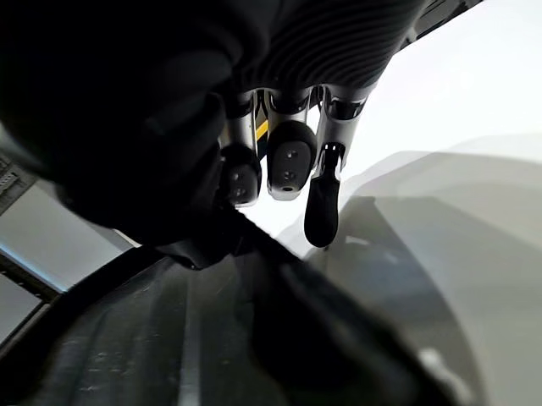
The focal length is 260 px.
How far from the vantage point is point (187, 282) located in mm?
86

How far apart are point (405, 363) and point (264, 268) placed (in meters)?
0.07

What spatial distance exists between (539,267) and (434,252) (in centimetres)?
4.8

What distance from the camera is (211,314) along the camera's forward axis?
0.265ft

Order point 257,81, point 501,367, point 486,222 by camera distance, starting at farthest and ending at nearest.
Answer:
point 486,222
point 501,367
point 257,81

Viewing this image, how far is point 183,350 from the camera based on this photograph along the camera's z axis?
0.243ft

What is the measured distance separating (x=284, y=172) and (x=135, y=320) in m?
0.07

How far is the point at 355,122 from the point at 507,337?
0.11m

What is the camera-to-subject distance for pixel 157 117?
0.05 m

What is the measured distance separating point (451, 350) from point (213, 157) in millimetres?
132

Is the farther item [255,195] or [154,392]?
[255,195]

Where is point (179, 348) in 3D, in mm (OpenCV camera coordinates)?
(-24, 39, 74)

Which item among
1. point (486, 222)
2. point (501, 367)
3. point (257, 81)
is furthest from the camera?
point (486, 222)

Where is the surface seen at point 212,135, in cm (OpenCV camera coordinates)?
(-1.3, -1.9, 6.4)

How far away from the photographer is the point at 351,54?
0.200 ft

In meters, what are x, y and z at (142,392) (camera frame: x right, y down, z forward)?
(-0.031, 0.046, 0.066)

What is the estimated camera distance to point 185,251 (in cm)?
7.5

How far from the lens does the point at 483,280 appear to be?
0.12 m

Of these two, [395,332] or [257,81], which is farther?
[395,332]

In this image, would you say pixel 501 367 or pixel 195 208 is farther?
pixel 501 367

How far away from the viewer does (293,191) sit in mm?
118

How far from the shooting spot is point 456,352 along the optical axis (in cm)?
11.2

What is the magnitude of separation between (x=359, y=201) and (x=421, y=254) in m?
0.06
